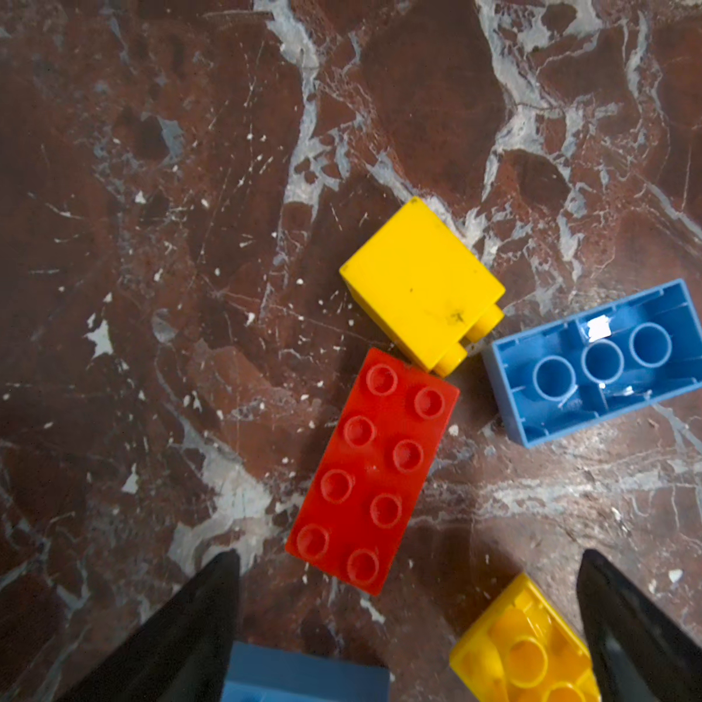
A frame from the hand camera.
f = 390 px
The TCP must translate sideways to align with the small yellow brick seen at [417, 279], by 0.4 cm to the right.
In end-effector coordinates, the vertical delta from the gripper's pointing axis to the blue brick seen at [592, 367] is 2.5 cm up.
To be level with the blue brick seen at [592, 367], the gripper must still advance 5.0 cm.
Only counting the approach direction, the small yellow brick seen at [417, 279] is forward of the fingertip plane by 5.1 cm.
The horizontal offset in the image from the tool tip to the blue brick seen at [592, 367] is 6.1 cm to the right.
For the fingers to point right at the small yellow brick seen at [417, 279], the wrist-cam view says move up.
